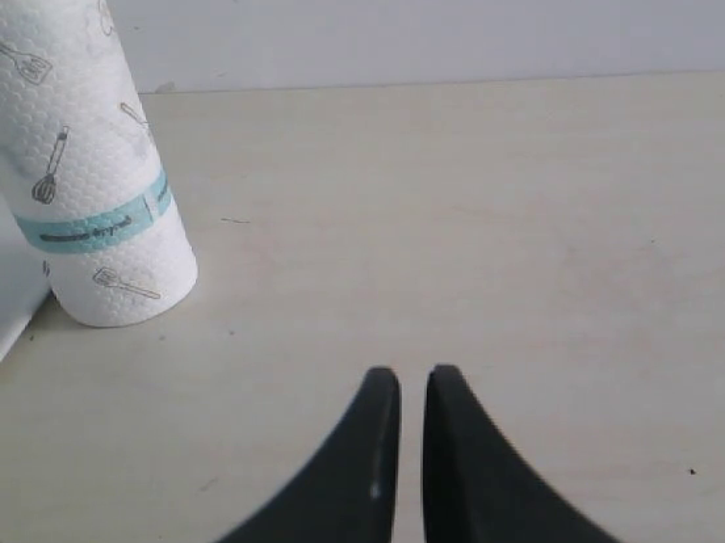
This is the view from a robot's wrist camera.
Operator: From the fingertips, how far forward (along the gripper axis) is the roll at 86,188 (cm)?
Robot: 22.0 centimetres
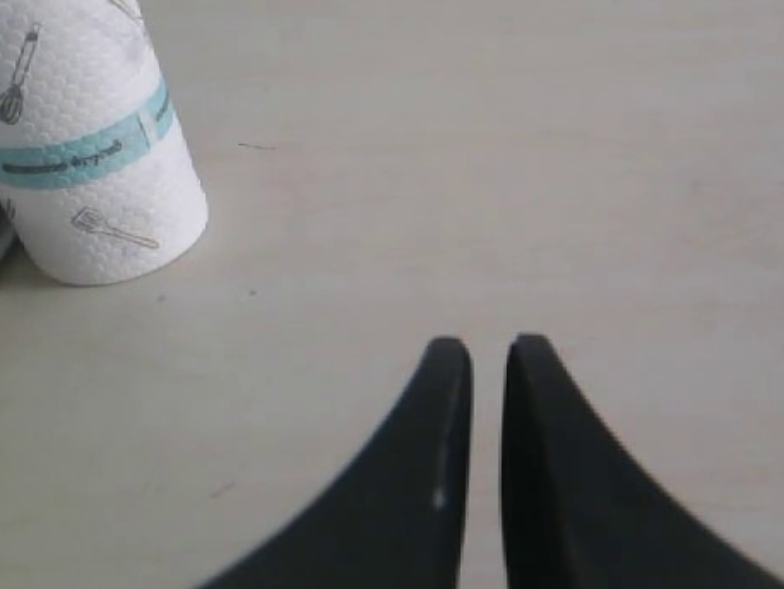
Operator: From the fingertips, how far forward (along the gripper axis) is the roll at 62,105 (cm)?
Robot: 22.0 centimetres
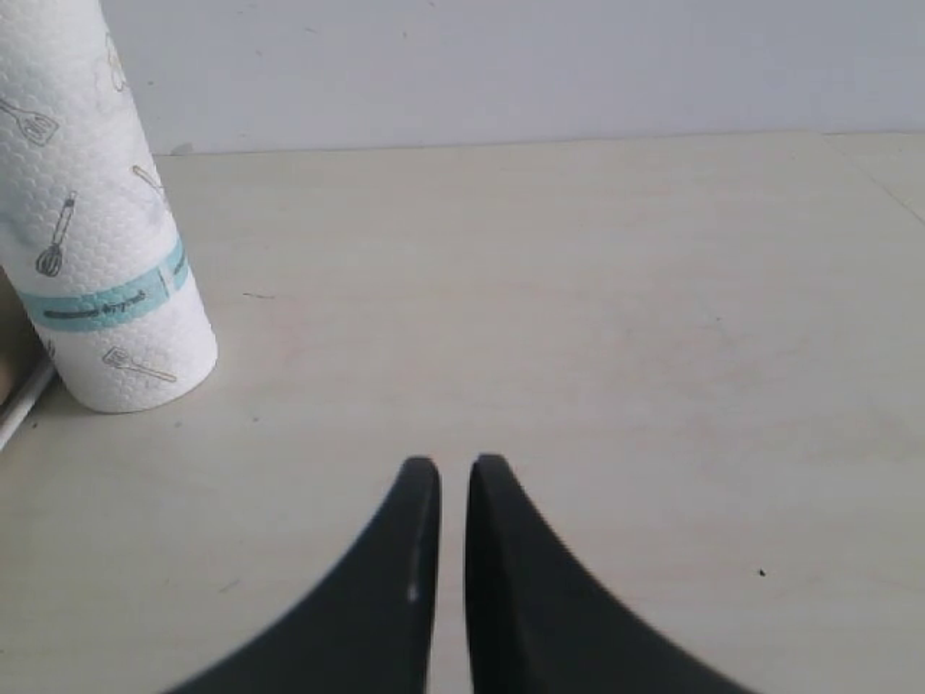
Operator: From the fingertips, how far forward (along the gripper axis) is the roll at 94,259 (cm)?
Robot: 22.0 centimetres
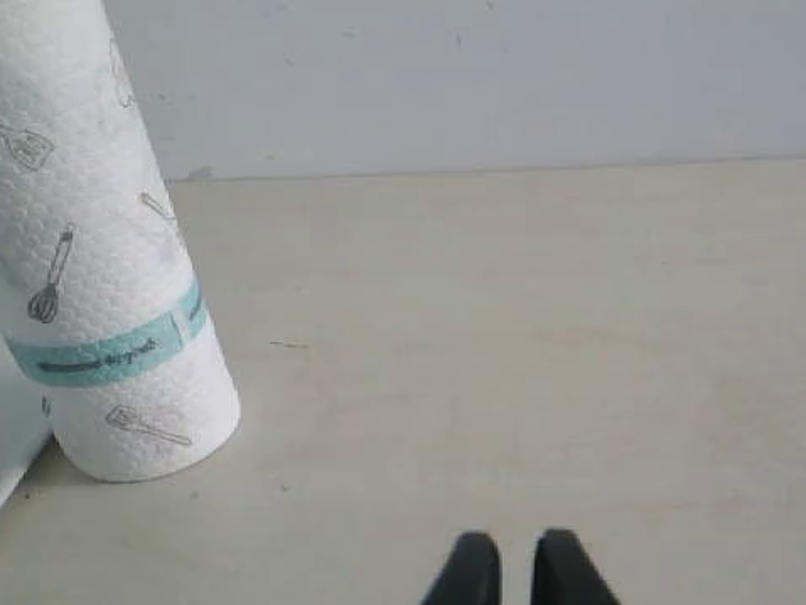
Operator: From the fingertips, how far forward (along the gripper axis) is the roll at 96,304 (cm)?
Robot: 22.0 centimetres
